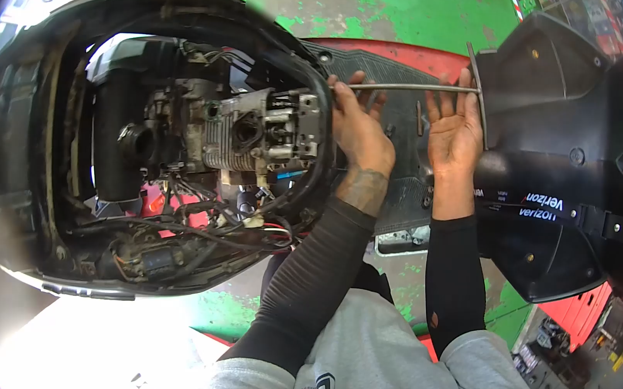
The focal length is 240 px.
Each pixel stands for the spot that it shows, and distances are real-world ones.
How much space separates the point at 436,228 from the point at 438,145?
0.397ft

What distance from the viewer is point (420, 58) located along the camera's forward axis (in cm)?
67.6

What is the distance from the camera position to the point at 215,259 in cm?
30.0

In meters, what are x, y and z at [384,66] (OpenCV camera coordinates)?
(0.159, -0.285, 0.455)

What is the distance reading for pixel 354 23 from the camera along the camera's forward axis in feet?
3.537

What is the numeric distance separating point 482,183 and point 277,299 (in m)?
0.404

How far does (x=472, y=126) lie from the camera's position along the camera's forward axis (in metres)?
0.259

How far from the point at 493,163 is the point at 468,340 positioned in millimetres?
285

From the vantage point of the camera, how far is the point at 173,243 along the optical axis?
0.269m

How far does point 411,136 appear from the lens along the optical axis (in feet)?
1.602

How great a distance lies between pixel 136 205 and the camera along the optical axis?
0.836 metres

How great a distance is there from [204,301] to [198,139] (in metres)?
1.496

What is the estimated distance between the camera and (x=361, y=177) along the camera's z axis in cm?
28.9

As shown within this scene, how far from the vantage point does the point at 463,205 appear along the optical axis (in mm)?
279

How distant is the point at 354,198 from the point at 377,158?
0.191ft

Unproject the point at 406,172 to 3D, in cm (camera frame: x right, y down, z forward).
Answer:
(21.2, -4.9, 50.1)

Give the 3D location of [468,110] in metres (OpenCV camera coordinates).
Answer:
(0.219, -0.119, 0.264)
